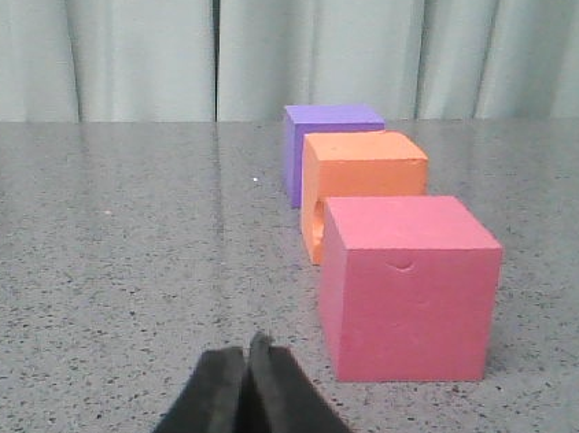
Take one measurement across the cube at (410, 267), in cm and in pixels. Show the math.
Real size ≈ 8.1 cm
Endpoints: (410, 196), (410, 380)
Size in pixels = 380 − 196 = 184 px
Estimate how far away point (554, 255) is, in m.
0.392
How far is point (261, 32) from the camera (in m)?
0.680
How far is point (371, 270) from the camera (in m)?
0.255
